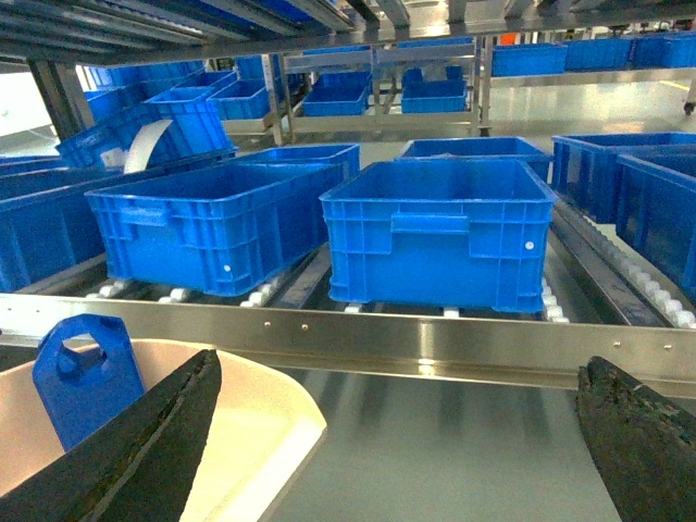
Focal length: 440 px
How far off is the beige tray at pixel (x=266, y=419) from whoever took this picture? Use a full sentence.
The scene depth at the beige tray at pixel (x=266, y=419) is 274 millimetres.
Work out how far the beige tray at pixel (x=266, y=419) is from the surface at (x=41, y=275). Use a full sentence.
The distance from the beige tray at pixel (x=266, y=419) to the surface at (x=41, y=275) is 728 millimetres.
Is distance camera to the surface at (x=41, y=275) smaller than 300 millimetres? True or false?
False
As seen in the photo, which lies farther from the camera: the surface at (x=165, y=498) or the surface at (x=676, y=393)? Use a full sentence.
Of the surface at (x=165, y=498) and the surface at (x=676, y=393), the more remote from the camera is the surface at (x=676, y=393).
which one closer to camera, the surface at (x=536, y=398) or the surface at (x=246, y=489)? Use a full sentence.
In this photo, of the surface at (x=536, y=398) and the surface at (x=246, y=489), the one closer to the camera is the surface at (x=246, y=489).
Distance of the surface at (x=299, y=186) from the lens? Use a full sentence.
The surface at (x=299, y=186) is at a depth of 849 millimetres.
